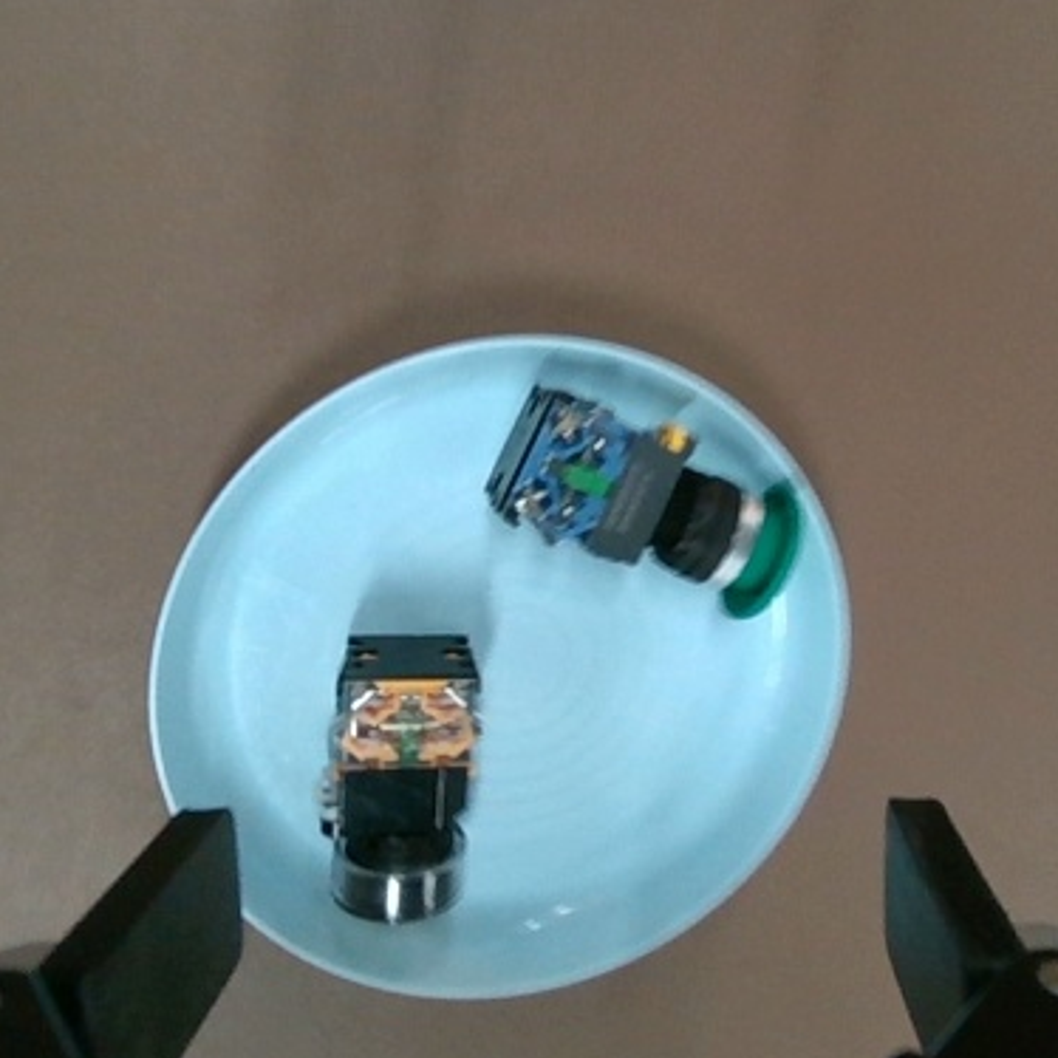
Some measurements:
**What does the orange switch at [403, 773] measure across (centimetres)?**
around 3.4cm

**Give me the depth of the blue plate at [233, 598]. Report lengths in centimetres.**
around 28.3cm

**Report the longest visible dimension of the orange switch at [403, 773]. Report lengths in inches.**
around 2.7in

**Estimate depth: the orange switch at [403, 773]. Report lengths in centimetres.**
around 26.8cm

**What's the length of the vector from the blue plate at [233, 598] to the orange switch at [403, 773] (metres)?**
around 0.064m

